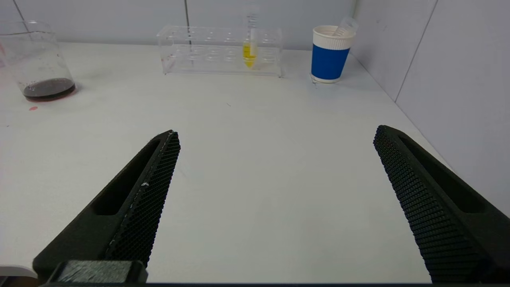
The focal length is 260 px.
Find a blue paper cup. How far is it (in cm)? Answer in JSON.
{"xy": [332, 46], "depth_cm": 45.7}
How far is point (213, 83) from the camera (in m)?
0.49
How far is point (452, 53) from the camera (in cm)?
32.8
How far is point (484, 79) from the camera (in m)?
0.28
